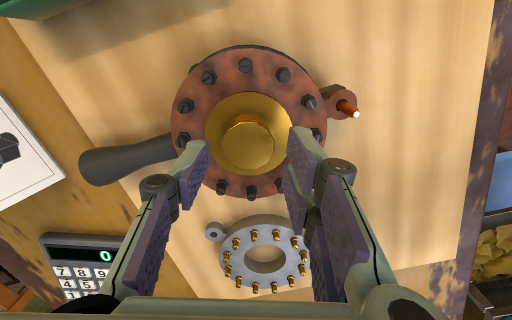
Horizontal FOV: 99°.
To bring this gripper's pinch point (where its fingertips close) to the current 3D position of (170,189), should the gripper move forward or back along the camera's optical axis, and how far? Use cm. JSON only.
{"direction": "back", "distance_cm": 3.9}

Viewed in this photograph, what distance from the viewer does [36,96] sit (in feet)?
0.782

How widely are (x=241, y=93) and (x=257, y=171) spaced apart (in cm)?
6.8

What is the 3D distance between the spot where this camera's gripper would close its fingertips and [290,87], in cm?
7.7

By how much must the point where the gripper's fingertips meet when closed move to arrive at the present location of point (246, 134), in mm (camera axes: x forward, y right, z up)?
(25, -1, 23)

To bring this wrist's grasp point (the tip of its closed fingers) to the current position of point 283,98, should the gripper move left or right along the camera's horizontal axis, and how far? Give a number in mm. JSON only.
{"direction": "right", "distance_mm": 27}

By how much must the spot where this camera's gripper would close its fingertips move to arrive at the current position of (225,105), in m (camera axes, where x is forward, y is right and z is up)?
(0.037, -0.018, 0.047)

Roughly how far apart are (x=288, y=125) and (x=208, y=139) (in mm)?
66

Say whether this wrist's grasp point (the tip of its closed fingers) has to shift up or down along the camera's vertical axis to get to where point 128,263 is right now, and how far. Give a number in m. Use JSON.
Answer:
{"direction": "down", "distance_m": 0.023}

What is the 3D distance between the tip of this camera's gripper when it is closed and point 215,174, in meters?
0.077

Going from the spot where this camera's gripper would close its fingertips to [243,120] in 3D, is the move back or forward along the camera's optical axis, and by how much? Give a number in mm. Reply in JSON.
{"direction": "forward", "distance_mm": 25}

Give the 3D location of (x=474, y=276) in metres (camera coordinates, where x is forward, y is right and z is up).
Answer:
(0.657, 0.655, -0.349)

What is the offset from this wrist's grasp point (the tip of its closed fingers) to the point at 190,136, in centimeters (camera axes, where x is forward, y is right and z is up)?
(5.2, -4.9, 2.5)

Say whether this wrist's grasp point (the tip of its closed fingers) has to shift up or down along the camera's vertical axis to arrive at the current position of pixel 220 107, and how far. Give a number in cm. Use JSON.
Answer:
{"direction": "up", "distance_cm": 4.5}

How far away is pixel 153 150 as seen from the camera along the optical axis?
0.706 feet

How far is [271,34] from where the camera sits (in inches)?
7.98

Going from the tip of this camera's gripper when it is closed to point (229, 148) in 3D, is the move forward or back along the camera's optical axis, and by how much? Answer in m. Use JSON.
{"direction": "forward", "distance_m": 0.030}

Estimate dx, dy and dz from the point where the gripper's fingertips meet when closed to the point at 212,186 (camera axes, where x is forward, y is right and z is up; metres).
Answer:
(0.075, -0.035, -0.020)

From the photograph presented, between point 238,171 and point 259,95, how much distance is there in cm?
6.8

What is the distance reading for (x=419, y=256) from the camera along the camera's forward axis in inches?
13.20
